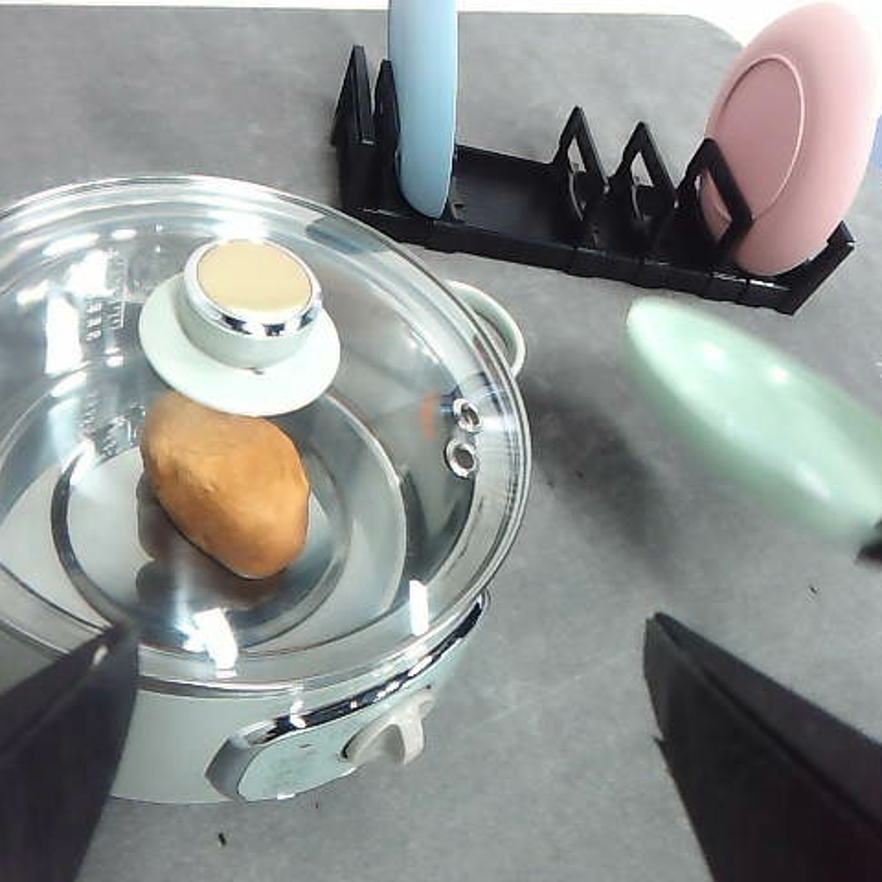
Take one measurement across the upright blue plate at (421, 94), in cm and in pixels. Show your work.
Physical span ≈ 3.8 cm
Opposite edges: (397, 109), (456, 109)
Span in the image = 456 - 397 = 59 px
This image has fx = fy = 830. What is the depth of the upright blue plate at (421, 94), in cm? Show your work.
Distance from the camera = focal length * physical span / span in the image = 830 * 3.8 / 59 = 53.5 cm
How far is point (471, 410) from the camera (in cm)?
36.5
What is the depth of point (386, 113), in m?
0.59
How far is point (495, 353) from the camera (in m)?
0.39
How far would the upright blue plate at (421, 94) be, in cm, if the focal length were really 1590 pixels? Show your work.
Distance from the camera = focal length * physical span / span in the image = 1590 * 3.8 / 59 = 102.4 cm
